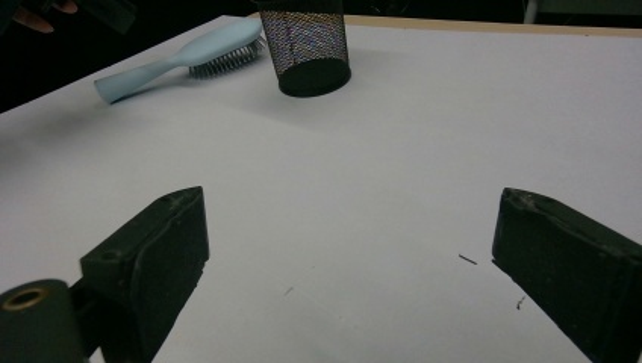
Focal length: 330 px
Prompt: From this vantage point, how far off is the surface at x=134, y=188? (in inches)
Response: 11.0in

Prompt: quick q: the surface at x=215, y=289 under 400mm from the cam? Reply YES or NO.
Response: YES

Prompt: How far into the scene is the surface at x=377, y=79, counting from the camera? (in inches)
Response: 13.8in

